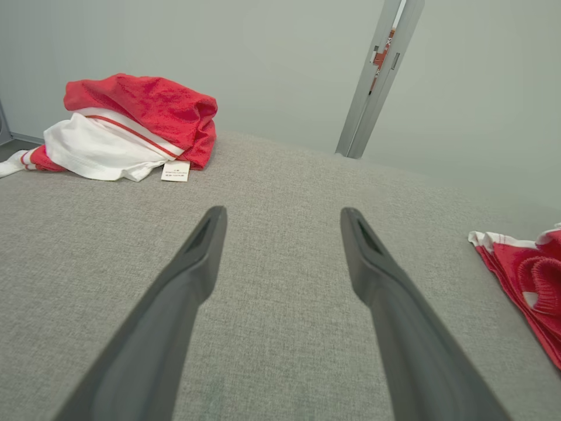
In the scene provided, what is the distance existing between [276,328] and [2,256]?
0.200 meters

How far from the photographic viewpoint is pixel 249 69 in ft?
2.144

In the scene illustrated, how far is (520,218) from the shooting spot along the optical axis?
384 mm

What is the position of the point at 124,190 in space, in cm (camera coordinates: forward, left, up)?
(26.7, 14.9, 1.9)

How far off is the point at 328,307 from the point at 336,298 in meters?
0.011

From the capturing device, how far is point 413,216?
321mm

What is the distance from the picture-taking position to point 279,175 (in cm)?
33.6

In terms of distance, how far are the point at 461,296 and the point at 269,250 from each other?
16.5 centimetres

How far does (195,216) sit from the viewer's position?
0.837ft

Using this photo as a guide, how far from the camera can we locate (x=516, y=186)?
2.522 feet

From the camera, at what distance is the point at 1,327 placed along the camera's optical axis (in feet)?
0.519

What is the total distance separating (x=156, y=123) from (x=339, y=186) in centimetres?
21.7

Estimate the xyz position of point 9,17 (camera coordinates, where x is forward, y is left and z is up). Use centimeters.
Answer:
(61.8, 65.2, 46.4)

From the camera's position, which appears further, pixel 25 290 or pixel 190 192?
pixel 190 192

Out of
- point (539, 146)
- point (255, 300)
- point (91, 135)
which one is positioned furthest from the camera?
point (539, 146)

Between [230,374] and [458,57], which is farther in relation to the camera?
[458,57]

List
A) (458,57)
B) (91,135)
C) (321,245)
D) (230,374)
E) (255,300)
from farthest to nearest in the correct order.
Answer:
(458,57) > (91,135) > (321,245) > (255,300) > (230,374)

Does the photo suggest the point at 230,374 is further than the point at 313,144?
No

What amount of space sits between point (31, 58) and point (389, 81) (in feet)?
2.919

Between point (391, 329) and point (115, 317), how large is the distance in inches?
6.79

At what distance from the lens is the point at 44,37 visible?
641mm

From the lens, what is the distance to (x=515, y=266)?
10.10 inches

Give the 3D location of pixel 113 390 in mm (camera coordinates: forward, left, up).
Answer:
(51, 30, -33)
